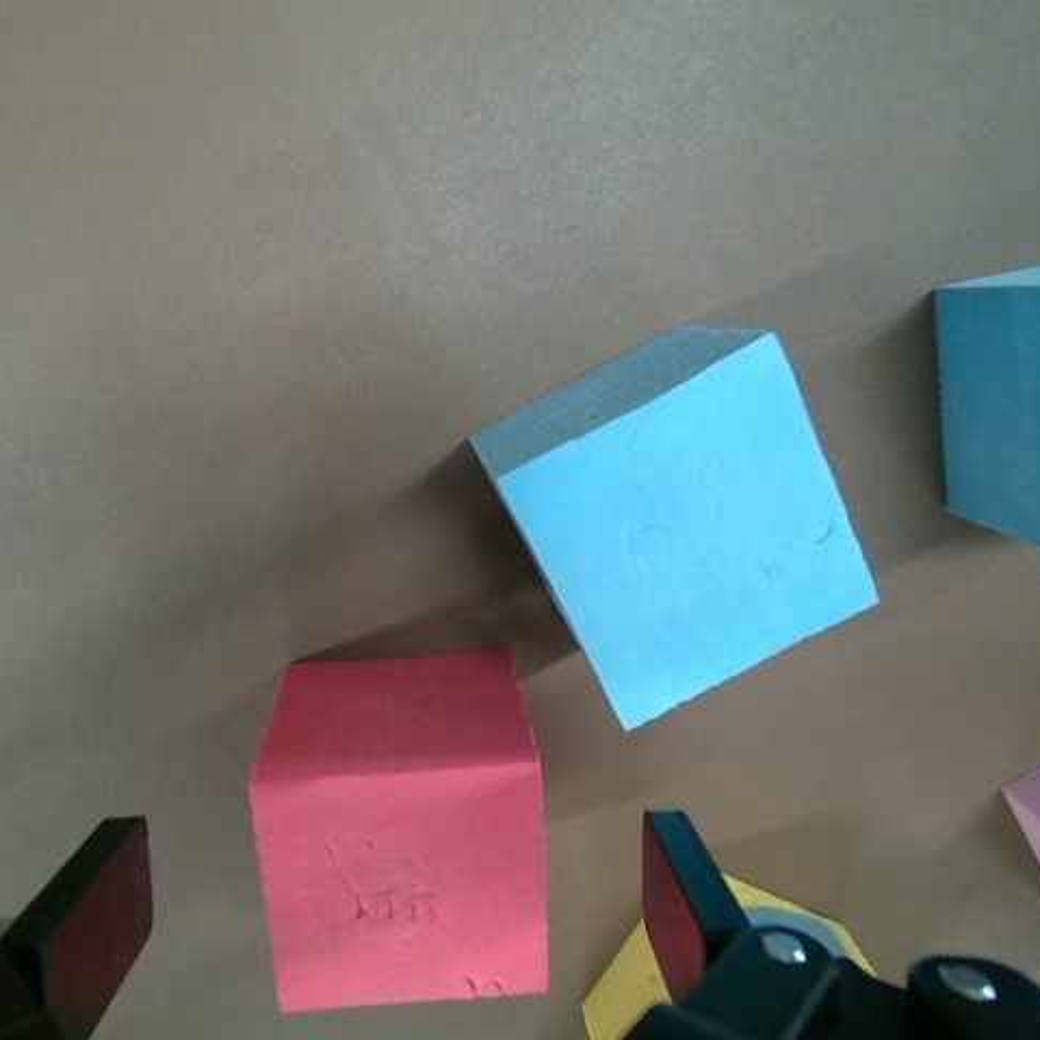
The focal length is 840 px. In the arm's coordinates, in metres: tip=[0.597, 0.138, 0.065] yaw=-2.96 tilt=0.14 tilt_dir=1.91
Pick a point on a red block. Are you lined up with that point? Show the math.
Red block: at (397, 854)
Going straight down, the gripper lands at: (398, 794)
Error right in the picture: about -0.001 m
Error up in the picture: about -0.014 m
Picture right, in the arm's axes = (cos(yaw), sin(yaw)) = (cos(-2.96), sin(-2.96)) = (-0.984, -0.181)
Picture up, in the arm's axes = (-sin(yaw), cos(yaw)) = (0.181, -0.984)
Move = error right * picture right + error up * picture up = -0.001 * (-0.984, -0.181) + (-0.014) * (0.181, -0.984) = (-0.002, 0.014) m
Goal = tip + move = (0.597, 0.138) + (-0.002, 0.014) = (0.595, 0.152) m
Distance to move = sqrt((-0.002)^2 + 0.014^2) = 0.014 m
Lined up (within 0.02 m)? 0.014 < 0.02, so yes
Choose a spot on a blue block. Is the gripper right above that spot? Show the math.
Blue block: at (685, 555)
Going straight down, the gripper lands at: (398, 794)
Error right in the picture: about 0.057 m
Error up in the picture: about 0.052 m
Picture right, in the arm's axes = (cos(yaw), sin(yaw)) = (cos(-2.96), sin(-2.96)) = (-0.984, -0.181)
Picture up, in the arm's axes = (-sin(yaw), cos(yaw)) = (0.181, -0.984)
Move = error right * picture right + error up * picture up = 0.057 * (-0.984, -0.181) + 0.052 * (0.181, -0.984) = (-0.047, -0.061) m
Goal = tip + move = (0.597, 0.138) + (-0.047, -0.061) = (0.550, 0.077) m
Distance to move = sqrt((-0.047)^2 + (-0.061)^2) = 0.077 m
Lined up (within 0.02 m)? 0.077 >= 0.02, so no
